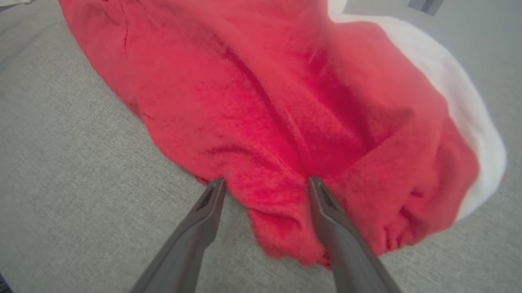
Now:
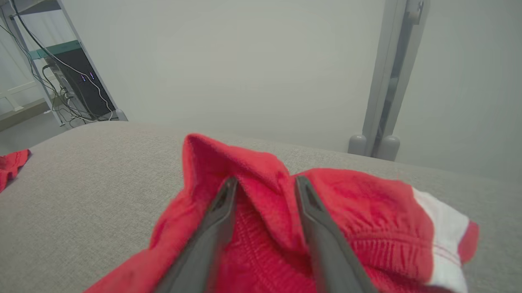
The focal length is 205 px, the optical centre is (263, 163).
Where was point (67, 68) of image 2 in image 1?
out of view
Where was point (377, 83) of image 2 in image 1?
out of view
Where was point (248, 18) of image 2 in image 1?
out of view
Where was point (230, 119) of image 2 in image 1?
out of view
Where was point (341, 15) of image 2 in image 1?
out of view
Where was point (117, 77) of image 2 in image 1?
out of view
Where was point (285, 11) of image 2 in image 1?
out of view
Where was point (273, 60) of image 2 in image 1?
out of view
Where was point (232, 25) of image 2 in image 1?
out of view
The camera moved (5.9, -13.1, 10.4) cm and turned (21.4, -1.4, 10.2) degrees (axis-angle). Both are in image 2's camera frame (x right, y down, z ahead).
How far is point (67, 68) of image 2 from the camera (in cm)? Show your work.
Same point in image 1: out of view, so can't triangulate
Depth ≈ 129.8 cm
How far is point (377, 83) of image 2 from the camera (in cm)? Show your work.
Same point in image 1: out of view, so can't triangulate
Depth ≈ 43.6 cm
